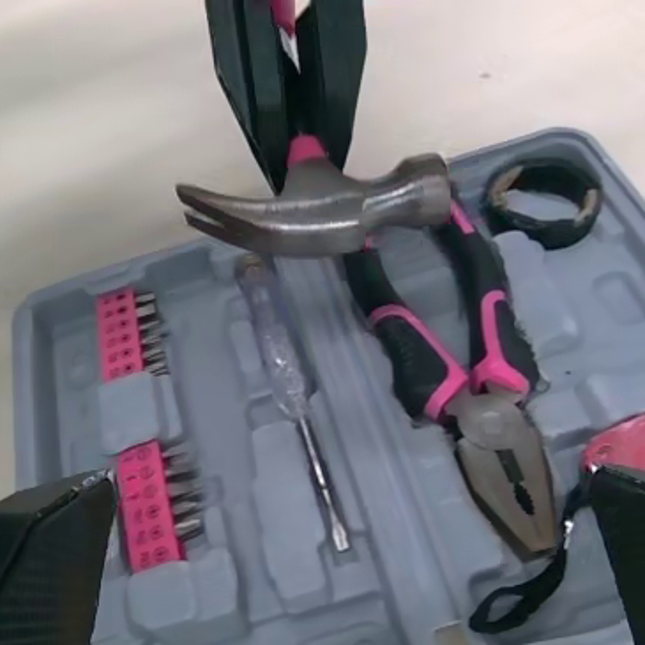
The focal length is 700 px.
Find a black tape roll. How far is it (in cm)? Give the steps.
Position in the image: (553, 175)
Opposite edges: (488, 183), (597, 216)
Size in the image = sqrt((597 - 488)^2 + (216 - 183)^2) = 114 px
Physical size: about 4.3 cm
Depth = focal length * physical size / size in the image = 700 * 4.3 / 114 = 26.4 cm
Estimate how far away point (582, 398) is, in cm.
22.3
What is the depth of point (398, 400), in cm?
23.4
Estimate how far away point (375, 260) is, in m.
0.258
